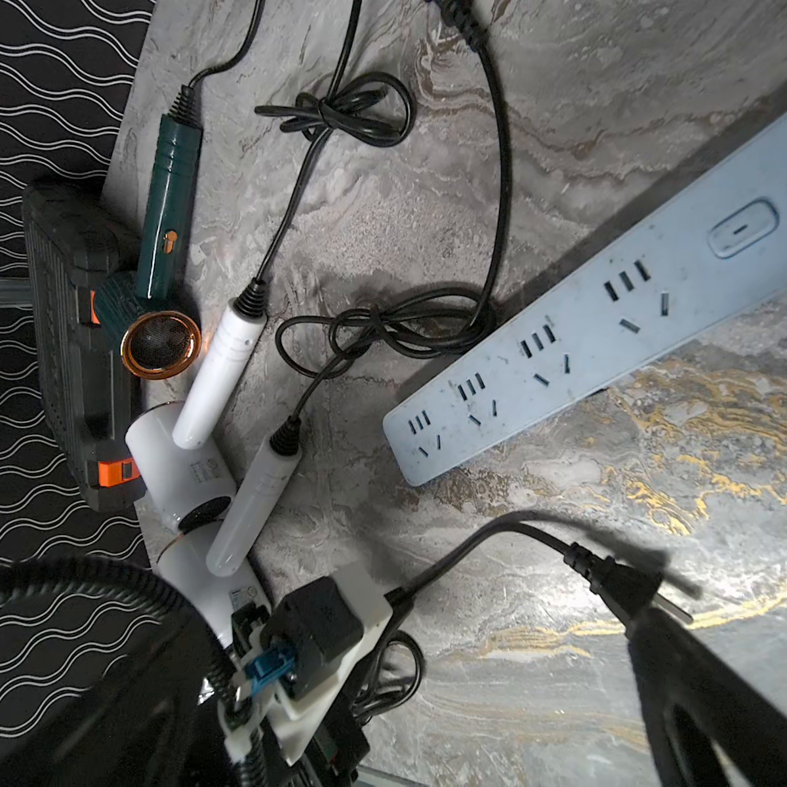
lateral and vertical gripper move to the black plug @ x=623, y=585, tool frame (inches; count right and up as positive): (+3.5, -3.0)
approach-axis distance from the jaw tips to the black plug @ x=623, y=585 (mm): 78
